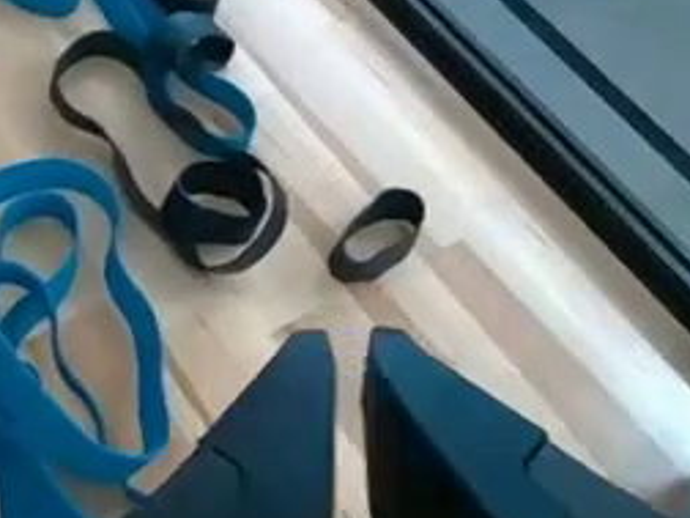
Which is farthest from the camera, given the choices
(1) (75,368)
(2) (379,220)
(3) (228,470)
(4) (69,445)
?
(2) (379,220)

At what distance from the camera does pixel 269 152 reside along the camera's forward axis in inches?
16.71

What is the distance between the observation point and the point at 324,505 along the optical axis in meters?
0.067

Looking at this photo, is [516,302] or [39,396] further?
[516,302]

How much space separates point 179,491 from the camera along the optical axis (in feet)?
0.216

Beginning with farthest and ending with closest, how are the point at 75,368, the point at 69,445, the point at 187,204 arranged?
1. the point at 187,204
2. the point at 75,368
3. the point at 69,445

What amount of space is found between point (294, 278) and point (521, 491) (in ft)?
1.056

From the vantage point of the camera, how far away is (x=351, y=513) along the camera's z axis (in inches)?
13.30

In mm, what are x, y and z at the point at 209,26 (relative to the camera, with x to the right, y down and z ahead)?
(-67, -114, 426)

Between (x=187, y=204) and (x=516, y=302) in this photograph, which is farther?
(x=516, y=302)

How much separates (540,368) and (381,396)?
0.325 metres

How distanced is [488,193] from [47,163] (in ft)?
0.713

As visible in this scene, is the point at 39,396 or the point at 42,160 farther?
the point at 42,160

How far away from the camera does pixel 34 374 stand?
1.006 feet

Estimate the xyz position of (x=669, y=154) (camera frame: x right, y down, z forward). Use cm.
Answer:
(68.8, -22.5, 195.3)

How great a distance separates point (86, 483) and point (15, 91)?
0.190 metres

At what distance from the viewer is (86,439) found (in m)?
0.284

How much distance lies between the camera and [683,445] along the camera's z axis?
1.328ft

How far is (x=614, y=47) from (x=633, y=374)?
186.0 centimetres

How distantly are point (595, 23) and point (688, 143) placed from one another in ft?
1.261

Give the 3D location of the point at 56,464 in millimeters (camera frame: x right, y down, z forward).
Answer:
(-95, 67, 288)

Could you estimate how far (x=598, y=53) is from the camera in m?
2.088

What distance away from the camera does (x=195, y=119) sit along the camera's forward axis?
0.394m
